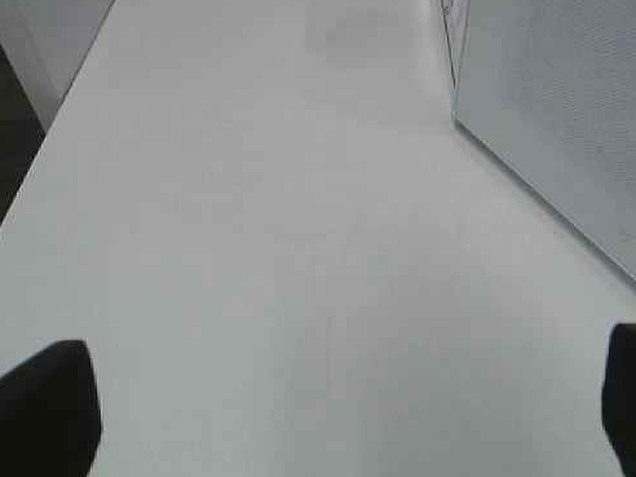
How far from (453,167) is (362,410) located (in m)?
0.216

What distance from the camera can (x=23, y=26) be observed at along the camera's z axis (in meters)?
0.529

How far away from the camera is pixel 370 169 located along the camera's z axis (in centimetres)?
50.8

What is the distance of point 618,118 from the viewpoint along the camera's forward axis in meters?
0.365

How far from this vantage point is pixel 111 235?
0.480 meters

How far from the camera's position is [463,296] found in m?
0.426

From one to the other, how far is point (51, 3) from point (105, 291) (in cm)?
28.3

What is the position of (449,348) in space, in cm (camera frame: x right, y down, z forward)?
(8.2, 6.9, 40.2)

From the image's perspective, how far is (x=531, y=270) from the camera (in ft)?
1.426

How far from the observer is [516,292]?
42.4 cm

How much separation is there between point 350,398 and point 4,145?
168.0 centimetres

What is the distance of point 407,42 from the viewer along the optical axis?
61.7 cm

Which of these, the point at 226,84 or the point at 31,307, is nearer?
the point at 31,307

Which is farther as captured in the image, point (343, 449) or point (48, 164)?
point (48, 164)

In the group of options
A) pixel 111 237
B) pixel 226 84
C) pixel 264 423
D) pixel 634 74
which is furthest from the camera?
pixel 226 84

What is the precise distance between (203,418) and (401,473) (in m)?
0.118

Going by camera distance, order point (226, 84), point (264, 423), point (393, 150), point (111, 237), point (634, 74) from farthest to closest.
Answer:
point (226, 84) → point (393, 150) → point (111, 237) → point (264, 423) → point (634, 74)

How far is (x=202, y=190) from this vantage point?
50.5 centimetres

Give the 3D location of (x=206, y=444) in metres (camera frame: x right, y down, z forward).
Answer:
(-0.063, 0.116, 0.374)

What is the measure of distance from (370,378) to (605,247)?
0.605 ft

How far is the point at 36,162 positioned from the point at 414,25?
0.375m

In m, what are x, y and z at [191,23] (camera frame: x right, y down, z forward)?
(-0.131, -0.223, 0.661)

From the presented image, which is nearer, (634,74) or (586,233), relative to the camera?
(634,74)
